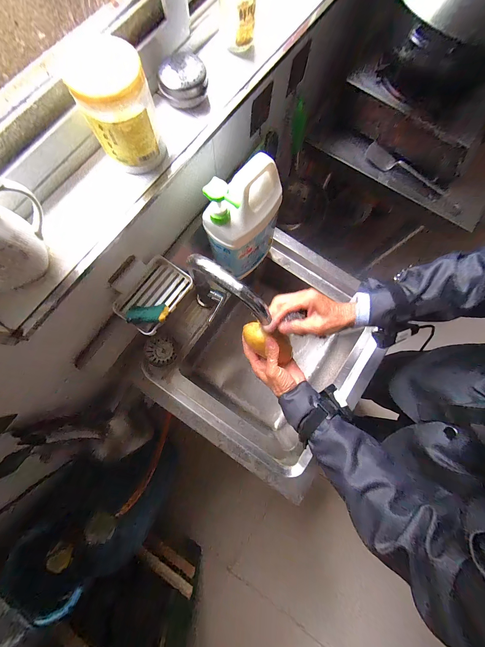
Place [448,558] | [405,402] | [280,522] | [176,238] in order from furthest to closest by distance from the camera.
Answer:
[280,522], [405,402], [176,238], [448,558]

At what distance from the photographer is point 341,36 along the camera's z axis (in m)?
0.47

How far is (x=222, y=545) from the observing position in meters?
1.21

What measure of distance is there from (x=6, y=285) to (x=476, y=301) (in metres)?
0.62

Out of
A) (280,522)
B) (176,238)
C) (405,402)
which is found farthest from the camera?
(280,522)

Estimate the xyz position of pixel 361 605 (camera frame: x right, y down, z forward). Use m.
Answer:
(0.654, 1.555, 1.324)

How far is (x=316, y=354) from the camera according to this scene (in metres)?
0.72

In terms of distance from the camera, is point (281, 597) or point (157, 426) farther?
point (281, 597)

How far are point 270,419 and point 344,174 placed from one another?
2.384ft

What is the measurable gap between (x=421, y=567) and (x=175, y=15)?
75.4 cm

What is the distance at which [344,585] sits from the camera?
135.7 centimetres

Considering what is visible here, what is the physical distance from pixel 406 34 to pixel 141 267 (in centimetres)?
65.8

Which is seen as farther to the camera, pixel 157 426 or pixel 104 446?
pixel 157 426

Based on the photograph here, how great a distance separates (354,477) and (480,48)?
0.85 m

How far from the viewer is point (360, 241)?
0.90 metres

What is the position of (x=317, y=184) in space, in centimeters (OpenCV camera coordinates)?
(23.1, -42.6, 73.7)

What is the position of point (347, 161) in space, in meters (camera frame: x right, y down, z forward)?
(0.286, -0.442, 0.655)

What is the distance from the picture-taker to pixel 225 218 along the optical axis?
1.209 feet

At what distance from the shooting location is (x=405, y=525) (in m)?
0.29

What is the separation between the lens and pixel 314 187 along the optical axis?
74.9cm

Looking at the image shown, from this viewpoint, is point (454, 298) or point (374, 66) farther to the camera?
point (374, 66)

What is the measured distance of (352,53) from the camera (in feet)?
1.64

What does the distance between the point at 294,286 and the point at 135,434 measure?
0.60 metres
